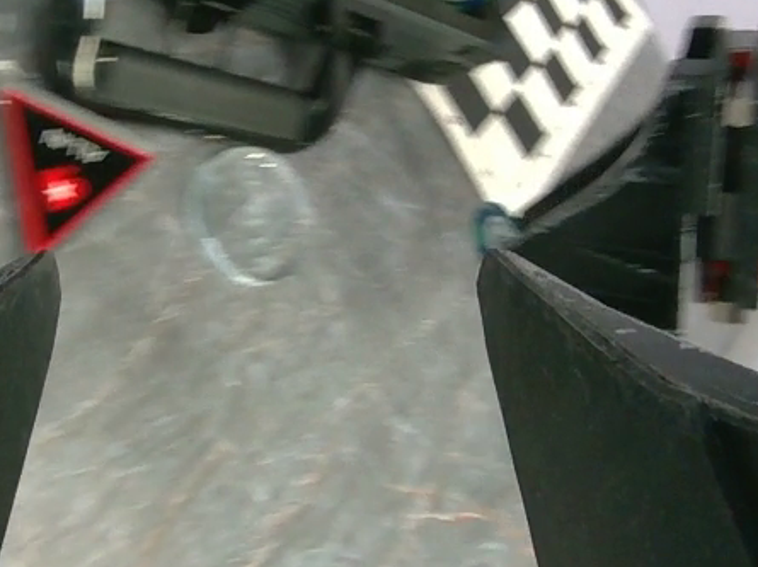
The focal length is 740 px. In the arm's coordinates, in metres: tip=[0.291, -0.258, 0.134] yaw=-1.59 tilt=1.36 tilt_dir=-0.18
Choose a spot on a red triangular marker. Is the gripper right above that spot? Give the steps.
Red triangular marker: pixel (60, 167)
Where the gripper would land: (43, 359)
Offset right in the picture ~ -0.006 m, after correcting for the viewing angle (in raw pixels, the point is right of the landing spot)
Offset up in the picture ~ 0.063 m
Picture right, in the arm's axes = (cos(yaw), sin(yaw)) = (cos(-1.59), sin(-1.59)) = (-0.019, -1.000)
Picture up, in the arm's axes = (-sin(yaw), cos(yaw)) = (1.000, -0.019)
Move = offset right * picture right + offset up * picture up = -0.006 * (-0.019, -1.000) + 0.063 * (1.000, -0.019) = (0.063, 0.005) m
Target = tip + move = (0.291, -0.258) + (0.063, 0.005) = (0.354, -0.253) m
Length of the move = sqrt(0.063**2 + 0.005**2) = 0.063 m
Lined up (within 0.02 m)? 0.063 >= 0.02, so no
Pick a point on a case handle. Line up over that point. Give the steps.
Case handle: pixel (201, 84)
Where the gripper would land: (43, 359)
Offset right in the picture ~ 0.039 m
Offset up in the picture ~ 0.105 m
Picture right, in the arm's axes = (cos(yaw), sin(yaw)) = (cos(-1.59), sin(-1.59)) = (-0.019, -1.000)
Picture up, in the arm's axes = (-sin(yaw), cos(yaw)) = (1.000, -0.019)
Move = offset right * picture right + offset up * picture up = 0.039 * (-0.019, -1.000) + 0.105 * (1.000, -0.019) = (0.104, -0.041) m
Target = tip + move = (0.291, -0.258) + (0.104, -0.041) = (0.395, -0.299) m
Length of the move = sqrt(0.104**2 + (-0.041)**2) = 0.112 m
Lined up before moving (within 0.02 m)? 0.112 >= 0.02, so no
